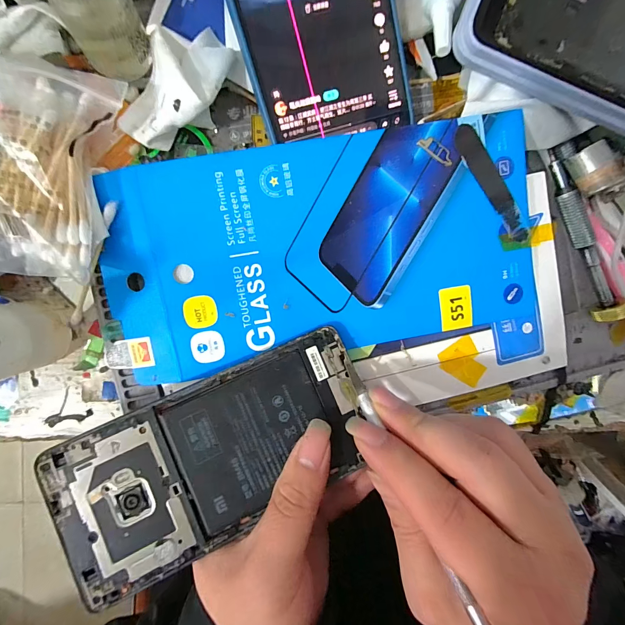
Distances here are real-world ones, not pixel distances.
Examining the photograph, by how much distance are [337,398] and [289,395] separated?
0.026 metres

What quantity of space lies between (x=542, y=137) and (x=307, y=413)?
0.658ft

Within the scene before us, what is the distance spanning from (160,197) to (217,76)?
65 millimetres

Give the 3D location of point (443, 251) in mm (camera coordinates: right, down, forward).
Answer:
(74, -35, 175)

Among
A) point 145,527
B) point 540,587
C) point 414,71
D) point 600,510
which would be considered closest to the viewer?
point 540,587

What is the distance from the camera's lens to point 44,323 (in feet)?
0.540

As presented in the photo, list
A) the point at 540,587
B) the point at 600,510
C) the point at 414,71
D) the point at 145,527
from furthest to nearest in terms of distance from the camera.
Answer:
the point at 600,510, the point at 414,71, the point at 145,527, the point at 540,587

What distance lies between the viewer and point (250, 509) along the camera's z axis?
162 mm

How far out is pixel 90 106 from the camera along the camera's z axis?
148 mm

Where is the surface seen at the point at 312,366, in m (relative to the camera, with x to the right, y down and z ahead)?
(0.000, 0.028, 0.172)

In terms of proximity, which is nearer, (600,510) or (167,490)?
(167,490)

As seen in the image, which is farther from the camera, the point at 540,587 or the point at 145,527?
the point at 145,527

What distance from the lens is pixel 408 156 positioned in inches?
6.41

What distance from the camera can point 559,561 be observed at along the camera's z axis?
0.400ft

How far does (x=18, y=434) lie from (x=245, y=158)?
0.199m

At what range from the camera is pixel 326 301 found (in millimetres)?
178

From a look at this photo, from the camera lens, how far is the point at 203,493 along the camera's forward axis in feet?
0.532

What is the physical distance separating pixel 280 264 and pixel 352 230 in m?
0.043

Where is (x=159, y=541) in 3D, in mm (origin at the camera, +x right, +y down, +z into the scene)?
(-71, 107, 157)

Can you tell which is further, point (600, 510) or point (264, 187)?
point (600, 510)

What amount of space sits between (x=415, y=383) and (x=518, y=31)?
0.188m

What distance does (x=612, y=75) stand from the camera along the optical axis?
0.489ft

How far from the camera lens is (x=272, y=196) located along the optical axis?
6.46 inches
